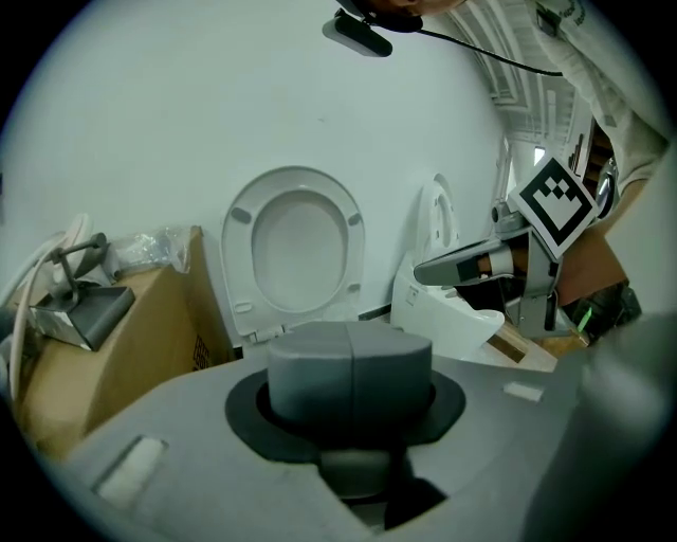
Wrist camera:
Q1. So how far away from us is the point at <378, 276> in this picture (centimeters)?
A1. 92.7

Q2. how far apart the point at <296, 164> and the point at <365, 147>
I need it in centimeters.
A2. 30.2

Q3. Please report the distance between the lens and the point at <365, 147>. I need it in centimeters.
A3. 56.1

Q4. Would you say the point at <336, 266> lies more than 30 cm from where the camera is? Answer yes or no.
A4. Yes

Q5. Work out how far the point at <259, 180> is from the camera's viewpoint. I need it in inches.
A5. 10.7

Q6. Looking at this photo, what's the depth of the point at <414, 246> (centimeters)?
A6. 96.1

